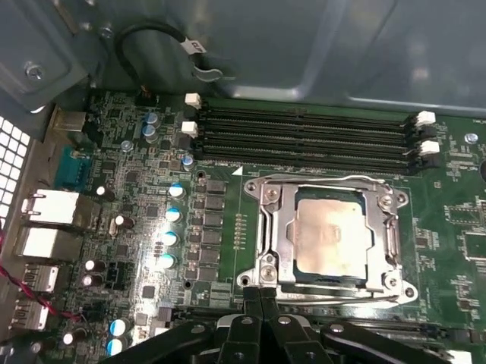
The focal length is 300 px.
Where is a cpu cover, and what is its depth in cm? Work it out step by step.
Pixel: (326, 184)
Endpoints: (326, 304), (328, 177)
Size in pixels = √((328 - 326)² + (304 - 177)²) = 127 px
Physical size ≈ 7.4 cm
Distance from the camera = focal length · physical size / size in pixels = 300 · 7.4 / 127 = 17.5 cm
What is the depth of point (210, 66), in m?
0.185
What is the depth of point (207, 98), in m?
0.205
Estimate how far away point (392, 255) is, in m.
0.172
